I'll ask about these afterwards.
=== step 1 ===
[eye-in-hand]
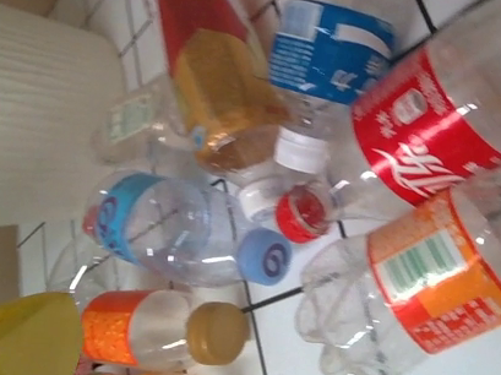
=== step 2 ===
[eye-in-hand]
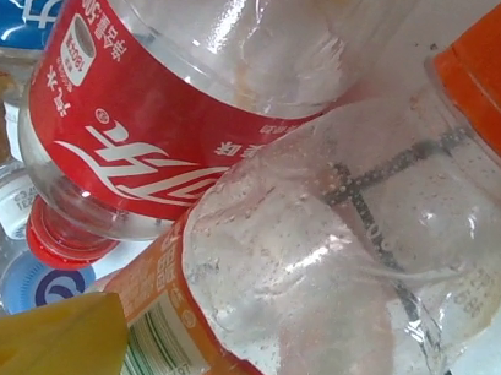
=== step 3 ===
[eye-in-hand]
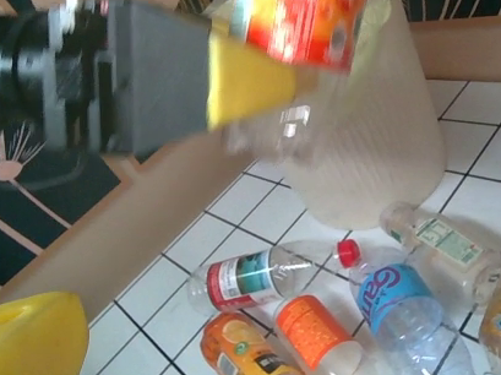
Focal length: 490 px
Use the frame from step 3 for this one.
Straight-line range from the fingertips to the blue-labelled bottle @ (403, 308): 379mm.
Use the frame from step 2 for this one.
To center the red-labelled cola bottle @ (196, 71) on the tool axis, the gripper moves 22mm to the left and 44mm up.
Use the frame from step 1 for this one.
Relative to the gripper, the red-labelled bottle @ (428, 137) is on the right.
